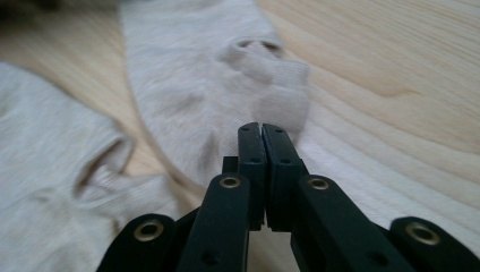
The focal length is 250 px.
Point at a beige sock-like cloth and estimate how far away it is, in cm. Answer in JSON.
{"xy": [214, 82], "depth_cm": 11.7}
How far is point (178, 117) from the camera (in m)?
0.122
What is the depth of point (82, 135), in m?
0.119
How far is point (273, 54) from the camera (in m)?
0.126
